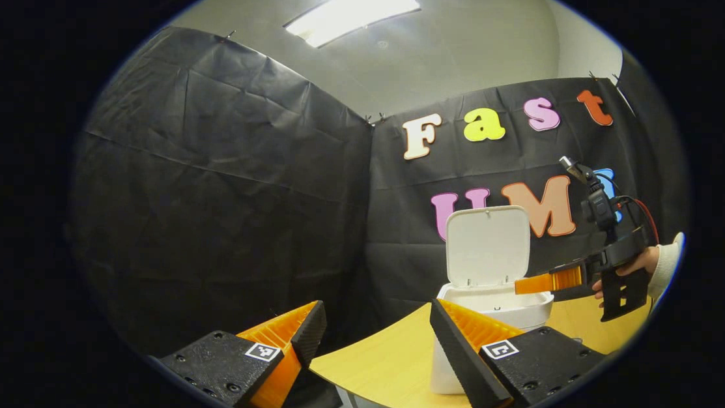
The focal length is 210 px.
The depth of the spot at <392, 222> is 1.19 metres.
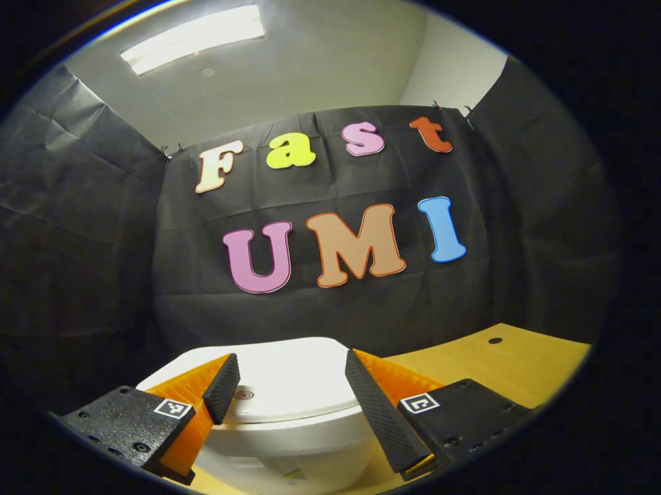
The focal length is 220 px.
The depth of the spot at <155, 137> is 1.56 metres.
